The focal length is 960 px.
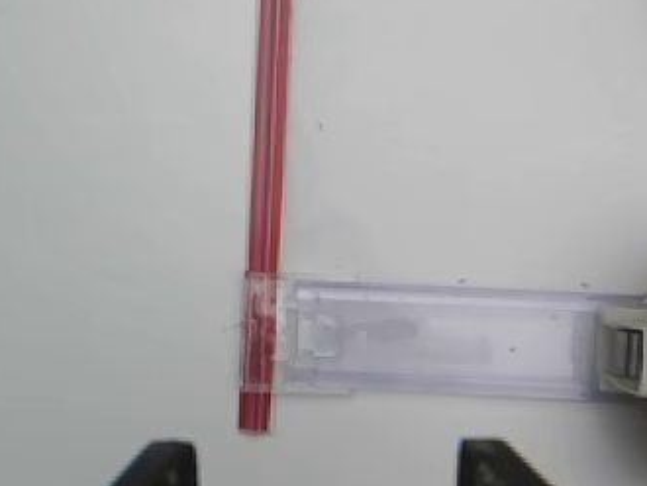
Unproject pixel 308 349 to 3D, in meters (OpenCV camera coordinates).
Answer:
(-0.005, 0.035, 0.309)

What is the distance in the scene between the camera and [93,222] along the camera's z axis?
1.025 ft

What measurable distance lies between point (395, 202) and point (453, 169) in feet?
0.07

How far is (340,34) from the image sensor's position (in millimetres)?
310

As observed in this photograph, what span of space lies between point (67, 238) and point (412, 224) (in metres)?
0.11

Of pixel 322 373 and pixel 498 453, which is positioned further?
pixel 322 373

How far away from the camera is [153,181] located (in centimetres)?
31.2

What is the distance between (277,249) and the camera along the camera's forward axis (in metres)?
0.31

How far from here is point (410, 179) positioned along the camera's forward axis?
0.31 meters

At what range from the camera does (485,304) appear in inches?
12.12

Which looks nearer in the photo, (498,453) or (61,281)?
(498,453)

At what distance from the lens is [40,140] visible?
313mm

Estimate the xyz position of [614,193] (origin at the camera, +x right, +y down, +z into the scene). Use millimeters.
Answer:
(92, -16, 307)

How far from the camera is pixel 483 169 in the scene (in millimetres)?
308

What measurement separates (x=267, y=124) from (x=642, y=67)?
0.392ft

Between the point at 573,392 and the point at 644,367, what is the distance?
46 mm

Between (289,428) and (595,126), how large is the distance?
0.451 feet

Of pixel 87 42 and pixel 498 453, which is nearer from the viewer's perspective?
pixel 498 453

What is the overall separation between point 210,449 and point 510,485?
0.728 feet

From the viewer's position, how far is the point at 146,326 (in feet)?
1.02

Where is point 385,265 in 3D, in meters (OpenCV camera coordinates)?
(0.020, 0.007, 0.309)
